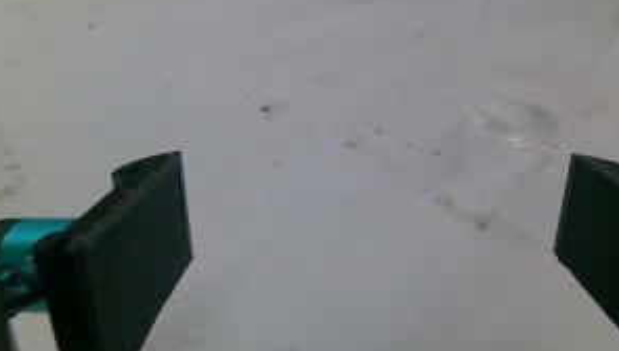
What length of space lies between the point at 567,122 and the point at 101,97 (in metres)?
0.245

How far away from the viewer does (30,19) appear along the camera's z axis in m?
0.311

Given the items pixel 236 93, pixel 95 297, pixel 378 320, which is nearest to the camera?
pixel 95 297

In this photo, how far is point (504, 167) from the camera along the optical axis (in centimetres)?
20.5

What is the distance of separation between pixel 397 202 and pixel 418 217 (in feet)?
0.037

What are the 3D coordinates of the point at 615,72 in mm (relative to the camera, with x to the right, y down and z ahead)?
(196, -66, 280)

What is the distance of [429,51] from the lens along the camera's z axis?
292mm

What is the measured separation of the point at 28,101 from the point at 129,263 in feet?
0.656

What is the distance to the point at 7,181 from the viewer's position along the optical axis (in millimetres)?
192

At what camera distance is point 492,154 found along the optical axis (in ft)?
0.697

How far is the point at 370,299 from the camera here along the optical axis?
0.152 meters

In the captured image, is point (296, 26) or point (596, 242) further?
point (296, 26)

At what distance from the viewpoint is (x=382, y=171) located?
20.1 centimetres

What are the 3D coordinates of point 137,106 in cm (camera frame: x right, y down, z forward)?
(-8.7, -3.5, 23.6)

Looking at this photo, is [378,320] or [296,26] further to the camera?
[296,26]

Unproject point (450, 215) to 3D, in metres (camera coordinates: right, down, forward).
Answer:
(0.057, 0.016, 0.182)

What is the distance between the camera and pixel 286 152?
210mm

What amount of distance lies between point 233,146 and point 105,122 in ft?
0.216

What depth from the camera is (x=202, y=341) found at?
0.140 metres

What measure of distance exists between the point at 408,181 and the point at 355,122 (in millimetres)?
47

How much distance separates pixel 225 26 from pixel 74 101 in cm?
11.6

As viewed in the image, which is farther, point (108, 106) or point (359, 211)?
point (108, 106)

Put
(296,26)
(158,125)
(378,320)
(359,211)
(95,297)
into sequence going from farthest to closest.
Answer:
(296,26)
(158,125)
(359,211)
(378,320)
(95,297)
